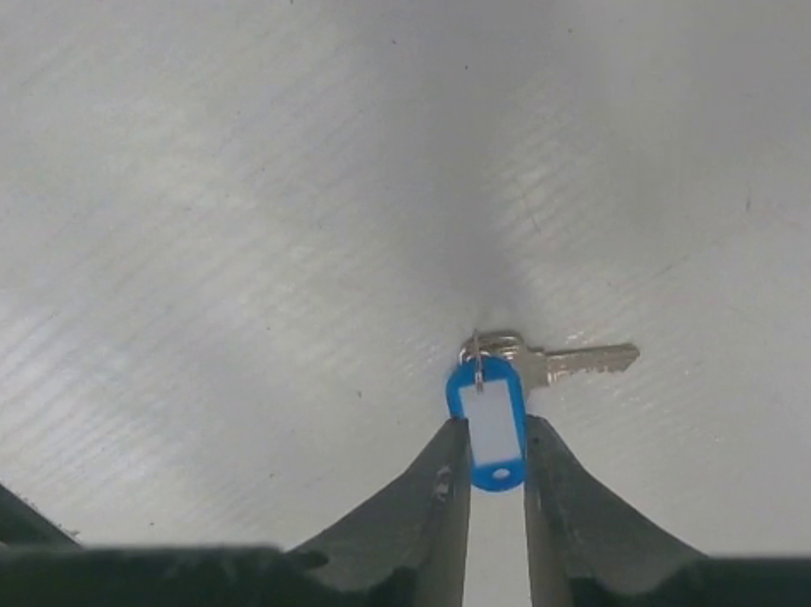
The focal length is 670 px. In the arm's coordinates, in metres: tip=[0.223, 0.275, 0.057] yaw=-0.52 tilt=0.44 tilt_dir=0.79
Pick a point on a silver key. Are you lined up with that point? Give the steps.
Silver key: pixel (539, 366)
Where the gripper would land: (478, 346)
Offset right in the image ≈ 0.018 m
Offset up in the image ≈ -0.008 m
Image right, in the arm's axes = (cos(yaw), sin(yaw)) = (cos(-0.52), sin(-0.52)) = (0.868, -0.497)
Image up, in the arm's axes = (-sin(yaw), cos(yaw)) = (0.497, 0.868)
Move = offset right * image right + offset up * image up = 0.018 * (0.868, -0.497) + (-0.008) * (0.497, 0.868) = (0.012, -0.016) m
Goal = tip + move = (0.223, 0.275) + (0.012, -0.016) = (0.235, 0.259) m
Length of the move = sqrt(0.012^2 + (-0.016)^2) = 0.02000 m
Lined up (within 0.02 m)? 0.02000 >= 0.02, so no
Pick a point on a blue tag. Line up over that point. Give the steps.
Blue tag: pixel (493, 409)
Where the gripper would land: (478, 346)
Offset right in the image ≈ 0.004 m
Offset up in the image ≈ -0.021 m
Image right, in the arm's axes = (cos(yaw), sin(yaw)) = (cos(-0.52), sin(-0.52)) = (0.868, -0.497)
Image up, in the arm's axes = (-sin(yaw), cos(yaw)) = (0.497, 0.868)
Move = offset right * image right + offset up * image up = 0.004 * (0.868, -0.497) + (-0.021) * (0.497, 0.868) = (-0.007, -0.020) m
Goal = tip + move = (0.223, 0.275) + (-0.007, -0.020) = (0.216, 0.255) m
Length of the move = sqrt((-0.007)^2 + (-0.020)^2) = 0.021 m
Lined up before the move (within 0.02 m)? 0.021 >= 0.02, so no
